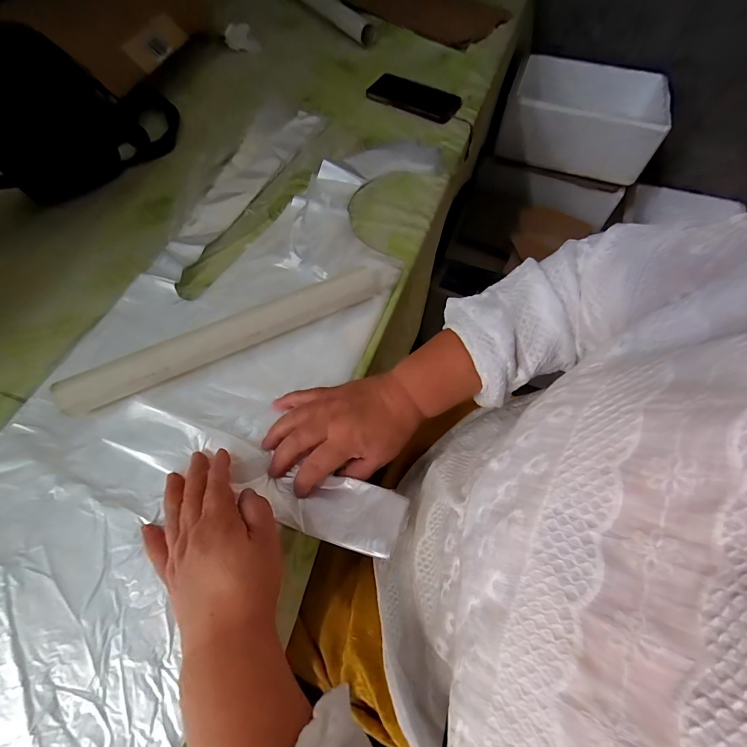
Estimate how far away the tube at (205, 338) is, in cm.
42.3
